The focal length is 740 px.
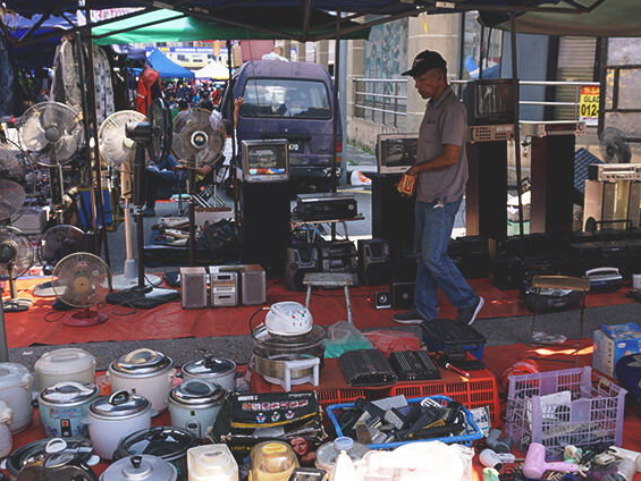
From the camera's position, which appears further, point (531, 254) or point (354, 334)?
point (531, 254)

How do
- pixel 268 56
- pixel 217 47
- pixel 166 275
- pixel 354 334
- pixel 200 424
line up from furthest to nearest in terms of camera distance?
pixel 217 47 → pixel 268 56 → pixel 166 275 → pixel 354 334 → pixel 200 424

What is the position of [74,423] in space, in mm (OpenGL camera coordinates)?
(-1430, -1065, -4257)

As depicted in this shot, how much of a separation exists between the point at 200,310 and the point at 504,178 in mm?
3620

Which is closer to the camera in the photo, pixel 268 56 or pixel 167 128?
pixel 167 128

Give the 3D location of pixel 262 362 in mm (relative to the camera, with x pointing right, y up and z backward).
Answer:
(-359, -758, -4553)

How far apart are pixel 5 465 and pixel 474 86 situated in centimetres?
592

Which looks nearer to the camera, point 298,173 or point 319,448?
point 319,448

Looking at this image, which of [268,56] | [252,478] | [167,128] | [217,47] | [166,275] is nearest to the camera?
[252,478]

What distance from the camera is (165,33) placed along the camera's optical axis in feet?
31.2

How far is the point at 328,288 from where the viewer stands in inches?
308

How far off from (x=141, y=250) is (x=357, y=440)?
14.0 ft

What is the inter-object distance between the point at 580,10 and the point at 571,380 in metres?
3.69

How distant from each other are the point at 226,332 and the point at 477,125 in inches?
136

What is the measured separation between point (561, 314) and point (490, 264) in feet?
4.51

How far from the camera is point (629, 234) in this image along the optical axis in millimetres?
8377

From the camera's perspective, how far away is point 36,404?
490cm

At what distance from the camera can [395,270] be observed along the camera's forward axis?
7.93m

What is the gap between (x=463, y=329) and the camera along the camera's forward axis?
5.07 metres

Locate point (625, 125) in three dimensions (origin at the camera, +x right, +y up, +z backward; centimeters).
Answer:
(476, 179, -1155)

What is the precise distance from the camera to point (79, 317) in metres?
6.89

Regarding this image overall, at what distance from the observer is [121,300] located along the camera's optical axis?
7.42 metres

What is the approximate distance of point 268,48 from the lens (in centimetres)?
1545
